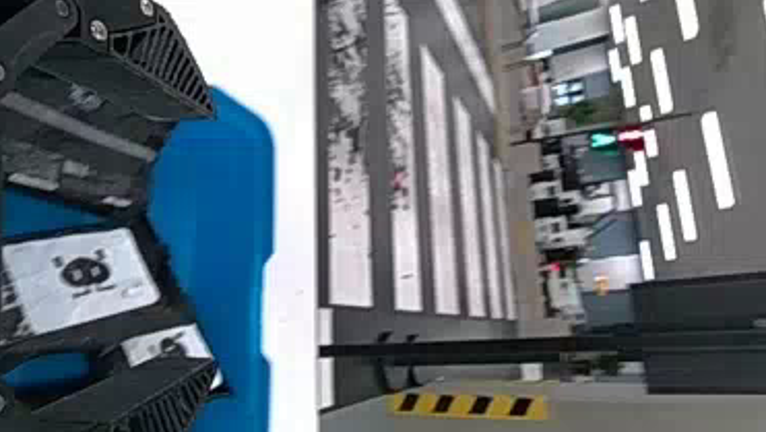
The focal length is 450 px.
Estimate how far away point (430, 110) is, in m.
3.729
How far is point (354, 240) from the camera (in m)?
2.278
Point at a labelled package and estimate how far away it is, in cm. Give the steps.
Location: (91, 294)
Edge pixels: (73, 230), (98, 350)
Span in pixels = sqrt((98 - 73)**2 + (350 - 230)**2) = 123 px
Real span ~ 7.2 cm
Depth = focal length * real span / span in pixels = 450 * 7.2 / 123 = 26.3 cm
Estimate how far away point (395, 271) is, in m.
2.693
